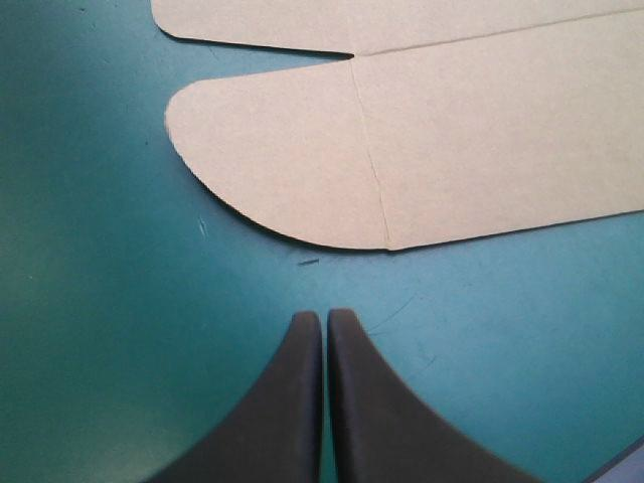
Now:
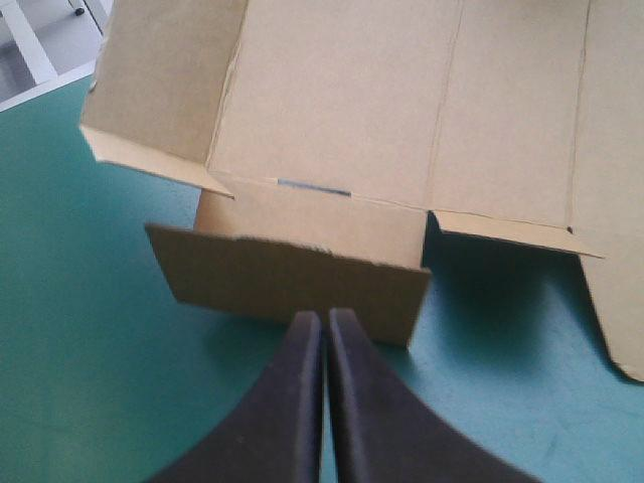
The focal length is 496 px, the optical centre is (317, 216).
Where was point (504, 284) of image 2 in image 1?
out of view
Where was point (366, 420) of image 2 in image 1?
on the gripper
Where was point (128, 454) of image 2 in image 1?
out of view
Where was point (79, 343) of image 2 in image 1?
out of view
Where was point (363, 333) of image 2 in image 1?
on the gripper
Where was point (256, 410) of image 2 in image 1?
on the gripper
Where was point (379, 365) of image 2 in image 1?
on the gripper
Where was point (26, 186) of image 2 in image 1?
out of view
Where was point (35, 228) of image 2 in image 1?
out of view
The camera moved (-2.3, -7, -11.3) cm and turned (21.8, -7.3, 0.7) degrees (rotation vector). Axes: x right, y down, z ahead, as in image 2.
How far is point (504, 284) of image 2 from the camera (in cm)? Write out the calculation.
Same point in image 1: out of view, so can't triangulate
Depth by eye ≈ 38.7 cm
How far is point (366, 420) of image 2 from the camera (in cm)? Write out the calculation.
Same point in image 1: it moves with the camera, so can't triangulate
Depth by eye ≈ 7.2 cm
